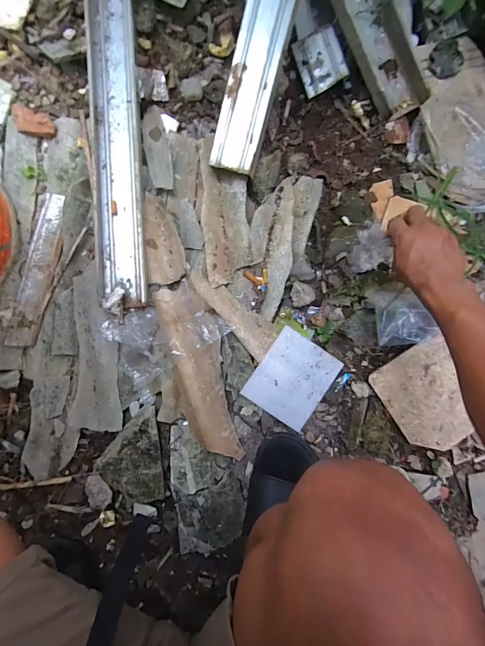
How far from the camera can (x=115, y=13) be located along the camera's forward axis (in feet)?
1.783

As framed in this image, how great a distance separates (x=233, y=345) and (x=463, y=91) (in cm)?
58.6

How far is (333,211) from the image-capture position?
572 millimetres

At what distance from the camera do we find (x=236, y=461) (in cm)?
53.3

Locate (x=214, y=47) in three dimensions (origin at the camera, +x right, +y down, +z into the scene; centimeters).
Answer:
(-4.9, -49.0, 56.6)

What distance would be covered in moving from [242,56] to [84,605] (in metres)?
0.726

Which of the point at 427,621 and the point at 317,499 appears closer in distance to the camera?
the point at 427,621

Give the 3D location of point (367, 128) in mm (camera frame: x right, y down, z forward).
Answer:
(213, -332, 544)

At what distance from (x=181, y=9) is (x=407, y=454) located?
2.811 ft

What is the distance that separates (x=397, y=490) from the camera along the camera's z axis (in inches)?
7.76

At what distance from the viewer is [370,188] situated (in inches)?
21.84

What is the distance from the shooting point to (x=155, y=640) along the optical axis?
0.352 metres

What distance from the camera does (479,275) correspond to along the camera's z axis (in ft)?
1.830

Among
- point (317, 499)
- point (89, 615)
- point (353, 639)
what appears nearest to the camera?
point (353, 639)

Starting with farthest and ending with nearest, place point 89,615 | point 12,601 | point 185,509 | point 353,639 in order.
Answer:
1. point 185,509
2. point 89,615
3. point 12,601
4. point 353,639

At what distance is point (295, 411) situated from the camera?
530 mm

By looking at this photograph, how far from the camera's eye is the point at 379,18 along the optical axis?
0.509 metres

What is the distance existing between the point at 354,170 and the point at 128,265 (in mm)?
423

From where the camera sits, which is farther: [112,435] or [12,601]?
[112,435]

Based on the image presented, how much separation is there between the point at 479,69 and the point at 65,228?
75.8 centimetres

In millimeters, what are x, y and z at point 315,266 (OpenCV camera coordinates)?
(136, -105, 593)

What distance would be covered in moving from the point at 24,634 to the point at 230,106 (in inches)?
26.23

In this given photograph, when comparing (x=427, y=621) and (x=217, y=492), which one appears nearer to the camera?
(x=427, y=621)
